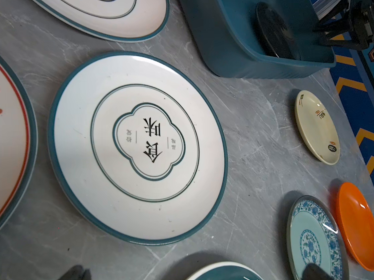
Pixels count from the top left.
side-to-side offset of the emblem plate at pixel (139, 148) from fingertips
Reply in plain English.

Lining my fingers up with the emblem plate at pixel (139, 148) takes a sideways move of 0.053 metres to the left.

What's the remaining forward stroke to the emblem plate at pixel (139, 148)? Reply in plain English.

In the pointing direction, the distance still to close between the jaws and the emblem plate at pixel (139, 148) is 0.140 metres.

